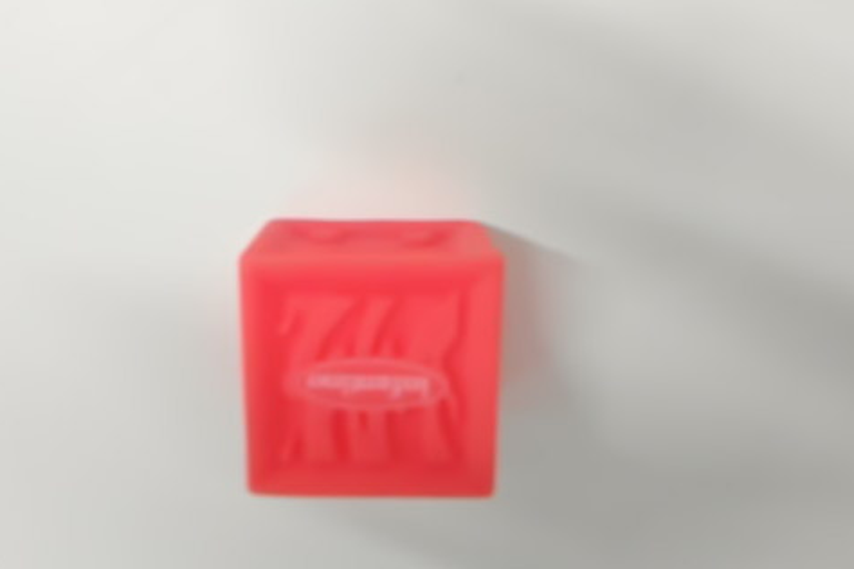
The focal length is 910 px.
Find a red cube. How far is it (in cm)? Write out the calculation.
Position in the image: (372, 317)
Edges: (246, 356), (498, 359)
Apparent size = √((498 - 246)² + (359 - 356)²) = 252 px
Real size ≈ 5.2 cm
Depth = focal length × real size / apparent size = 910 × 5.2 / 252 = 18.8 cm
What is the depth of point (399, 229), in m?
0.216
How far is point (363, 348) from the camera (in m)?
0.187
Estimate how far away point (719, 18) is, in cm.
21.7
